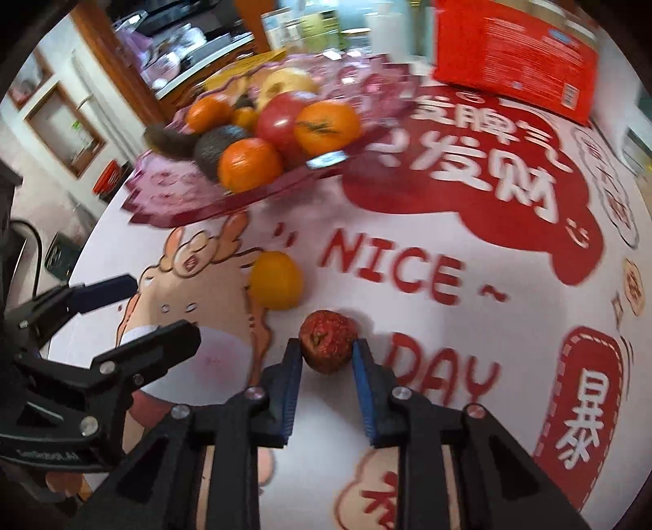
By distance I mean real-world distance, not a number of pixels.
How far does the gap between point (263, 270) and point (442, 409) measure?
11.5cm

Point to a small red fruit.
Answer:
[328, 341]

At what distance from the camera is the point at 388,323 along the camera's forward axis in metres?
0.138

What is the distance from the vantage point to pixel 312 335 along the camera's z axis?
0.382 feet

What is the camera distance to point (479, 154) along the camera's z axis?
0.577ft

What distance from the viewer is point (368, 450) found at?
0.111 meters

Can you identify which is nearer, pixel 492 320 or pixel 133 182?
pixel 492 320

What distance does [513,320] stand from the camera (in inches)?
4.72

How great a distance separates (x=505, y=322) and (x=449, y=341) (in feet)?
0.132

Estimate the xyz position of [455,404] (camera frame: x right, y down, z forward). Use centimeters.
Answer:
(7.0, 6.8, 11.1)

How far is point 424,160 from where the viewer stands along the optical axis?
0.604ft

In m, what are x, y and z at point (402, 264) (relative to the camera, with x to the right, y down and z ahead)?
(0.047, -0.010, 0.151)

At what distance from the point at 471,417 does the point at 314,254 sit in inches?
5.28

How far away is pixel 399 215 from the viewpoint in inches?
6.53

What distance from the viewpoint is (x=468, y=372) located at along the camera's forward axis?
0.116 metres

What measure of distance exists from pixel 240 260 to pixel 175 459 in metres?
0.152

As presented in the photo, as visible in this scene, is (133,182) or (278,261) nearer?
(278,261)
